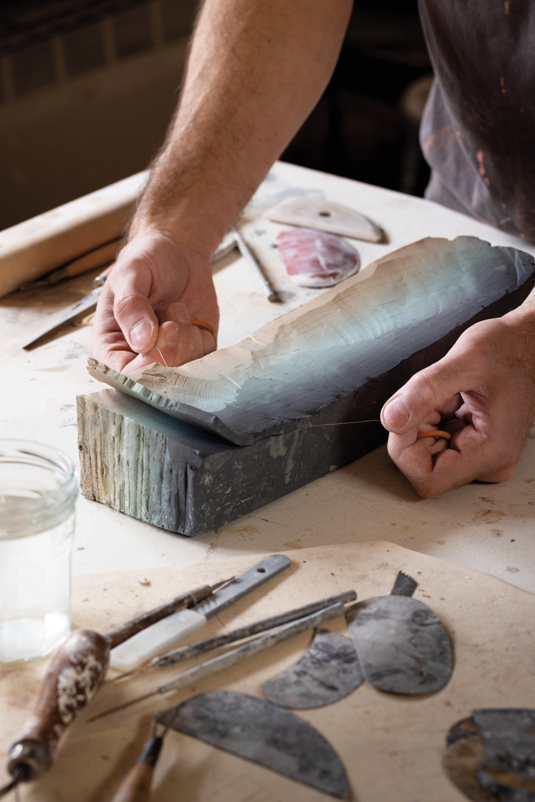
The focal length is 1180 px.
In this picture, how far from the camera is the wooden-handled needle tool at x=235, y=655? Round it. Maybe 63 centimeters.
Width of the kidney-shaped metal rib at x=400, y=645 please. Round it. Probably around 5 centimeters.
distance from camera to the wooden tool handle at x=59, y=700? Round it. 58 centimeters, roughly.
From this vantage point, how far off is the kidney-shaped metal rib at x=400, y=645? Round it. It's 65 centimeters away.
